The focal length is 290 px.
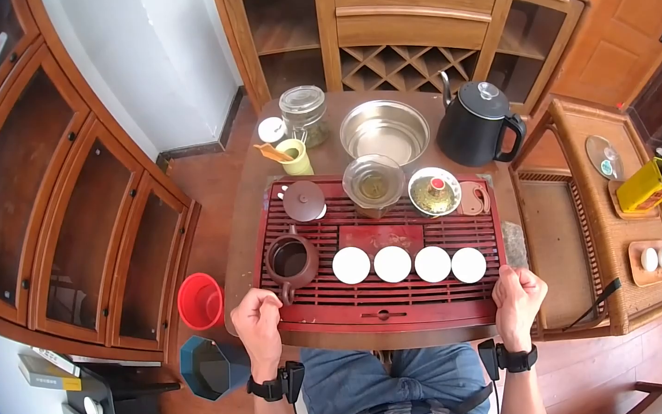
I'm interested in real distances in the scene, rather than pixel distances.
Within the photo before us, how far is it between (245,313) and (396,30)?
3.242 ft

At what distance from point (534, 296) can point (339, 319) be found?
290 mm

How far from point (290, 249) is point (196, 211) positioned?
0.919 meters

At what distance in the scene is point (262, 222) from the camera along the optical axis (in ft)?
1.645

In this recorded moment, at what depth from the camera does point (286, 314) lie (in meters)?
0.433

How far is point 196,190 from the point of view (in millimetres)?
1313

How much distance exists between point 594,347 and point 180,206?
193.5 cm

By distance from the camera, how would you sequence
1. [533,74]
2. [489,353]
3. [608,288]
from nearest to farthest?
[489,353]
[608,288]
[533,74]

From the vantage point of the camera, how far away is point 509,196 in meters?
0.518

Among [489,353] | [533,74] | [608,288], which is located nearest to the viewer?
[489,353]

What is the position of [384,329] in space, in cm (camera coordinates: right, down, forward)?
(7.6, 18.5, 40.2)

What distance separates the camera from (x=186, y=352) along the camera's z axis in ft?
2.570

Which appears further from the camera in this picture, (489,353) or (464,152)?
(464,152)

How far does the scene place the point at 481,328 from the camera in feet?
1.402

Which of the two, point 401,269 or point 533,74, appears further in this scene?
point 533,74

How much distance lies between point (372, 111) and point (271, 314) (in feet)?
1.318

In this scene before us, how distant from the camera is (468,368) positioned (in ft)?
1.502

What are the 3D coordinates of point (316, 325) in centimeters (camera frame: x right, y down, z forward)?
(-2.8, 18.2, 41.8)

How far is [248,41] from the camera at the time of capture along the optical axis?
3.098ft

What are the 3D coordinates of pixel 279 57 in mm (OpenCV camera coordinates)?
(-305, -782, 1360)

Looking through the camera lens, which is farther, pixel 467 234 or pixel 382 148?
pixel 382 148

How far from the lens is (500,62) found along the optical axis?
1.328 m

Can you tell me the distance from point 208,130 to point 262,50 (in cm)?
49.3
